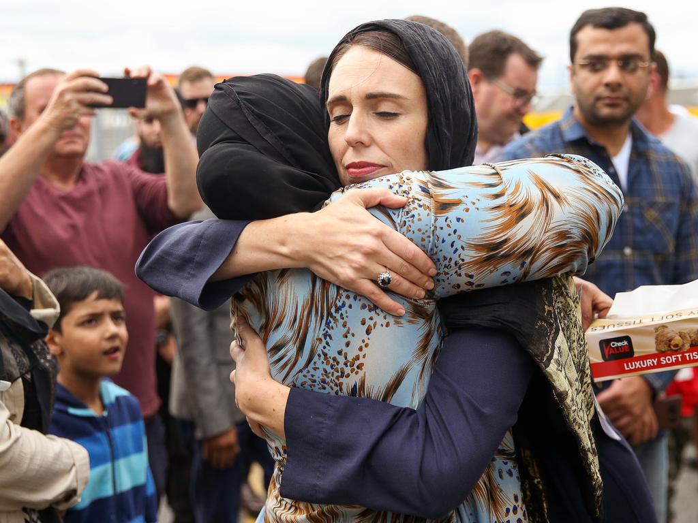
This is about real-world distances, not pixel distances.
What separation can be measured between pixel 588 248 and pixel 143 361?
258 cm

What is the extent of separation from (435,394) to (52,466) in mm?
1203

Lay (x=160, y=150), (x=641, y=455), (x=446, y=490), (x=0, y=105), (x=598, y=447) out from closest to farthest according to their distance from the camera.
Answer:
(x=446, y=490) → (x=598, y=447) → (x=641, y=455) → (x=160, y=150) → (x=0, y=105)

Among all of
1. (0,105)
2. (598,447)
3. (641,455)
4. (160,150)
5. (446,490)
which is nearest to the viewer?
(446,490)

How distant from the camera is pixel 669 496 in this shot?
4.20 metres

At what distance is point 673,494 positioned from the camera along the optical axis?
439cm

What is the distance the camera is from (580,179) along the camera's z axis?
140 cm

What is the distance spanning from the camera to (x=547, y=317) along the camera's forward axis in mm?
1392

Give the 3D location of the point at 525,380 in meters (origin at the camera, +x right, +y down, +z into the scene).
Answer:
(0.32, 0.21, 1.40)

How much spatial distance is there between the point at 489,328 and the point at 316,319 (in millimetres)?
306

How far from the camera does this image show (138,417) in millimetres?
2953

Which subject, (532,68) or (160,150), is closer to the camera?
(532,68)

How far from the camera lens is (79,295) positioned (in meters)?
2.96

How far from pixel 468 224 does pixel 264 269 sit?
380 millimetres

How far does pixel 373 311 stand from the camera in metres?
1.36

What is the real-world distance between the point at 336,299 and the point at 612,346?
2.16 feet

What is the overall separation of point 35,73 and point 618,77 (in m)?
2.69

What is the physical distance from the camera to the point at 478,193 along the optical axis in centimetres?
132

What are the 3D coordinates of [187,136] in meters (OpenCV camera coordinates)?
(-0.75, -0.58, 3.61)

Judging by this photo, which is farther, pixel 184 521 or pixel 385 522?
pixel 184 521

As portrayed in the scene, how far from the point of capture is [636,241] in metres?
3.17

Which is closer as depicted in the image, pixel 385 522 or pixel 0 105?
pixel 385 522

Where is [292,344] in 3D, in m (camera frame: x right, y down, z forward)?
(-0.10, 0.15, 1.42)
